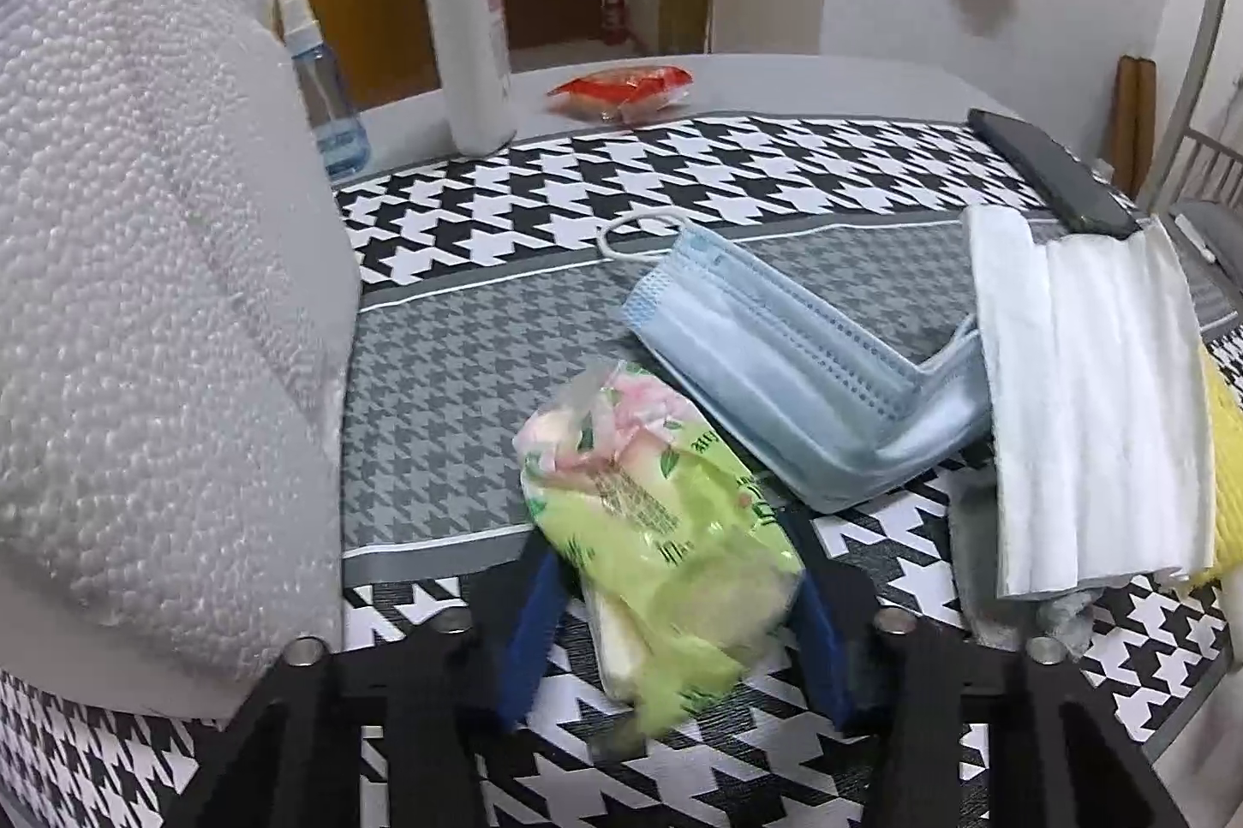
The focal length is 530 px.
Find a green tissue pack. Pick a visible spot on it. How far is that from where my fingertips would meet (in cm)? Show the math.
Where the fingertips would meet: at (671, 520), depth: about 13.1 cm
Green tissue pack: at (660, 541), depth: about 9.7 cm
Ahead = object depth - fingertip depth = 9.7 - 13.1 = -3.4 cm
Right of the fingertips: about -0.2 cm
Down from the fingertips: about -0.5 cm
Straight-line distance = sqrt(ahead^2 + right^2 + down^2) = sqrt((-3.4)^2 + (-0.2)^2 + (-0.5)^2) = 3.4 cm
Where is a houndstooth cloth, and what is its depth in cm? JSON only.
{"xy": [755, 772], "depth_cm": 9.0}
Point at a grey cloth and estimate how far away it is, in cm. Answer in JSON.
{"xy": [986, 575], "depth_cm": 11.4}
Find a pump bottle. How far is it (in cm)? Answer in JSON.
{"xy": [468, 19], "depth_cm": 20.2}
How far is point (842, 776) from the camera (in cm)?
8.8
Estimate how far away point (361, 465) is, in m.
0.137
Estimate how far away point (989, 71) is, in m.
1.162
